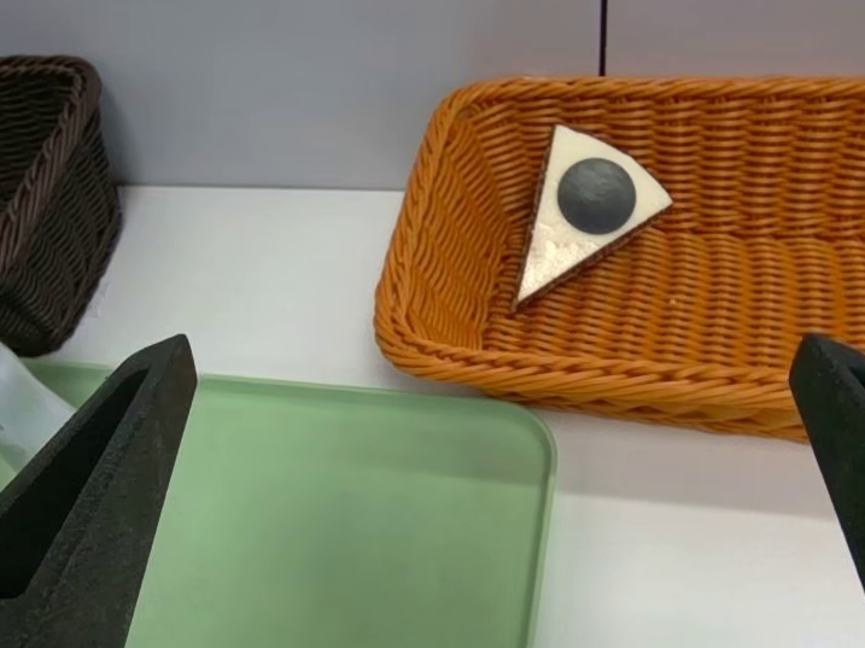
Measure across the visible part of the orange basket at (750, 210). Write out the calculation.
Physical size ≈ 18.1 cm
Edges: (750, 80), (751, 433)
Size in the image = √((751 − 750)² + (433 − 80)²) = 353 px
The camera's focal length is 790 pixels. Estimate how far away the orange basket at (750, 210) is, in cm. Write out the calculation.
Depth = focal length × physical size ÷ size in the image = 790 × 18.1 ÷ 353 = 40.5 cm
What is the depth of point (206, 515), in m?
0.41
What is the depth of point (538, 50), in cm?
42.0
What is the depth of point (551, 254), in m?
0.40
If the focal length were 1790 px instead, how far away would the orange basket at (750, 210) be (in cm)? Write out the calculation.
Depth = focal length × physical size ÷ size in the image = 1790 × 18.1 ÷ 353 = 91.8 cm
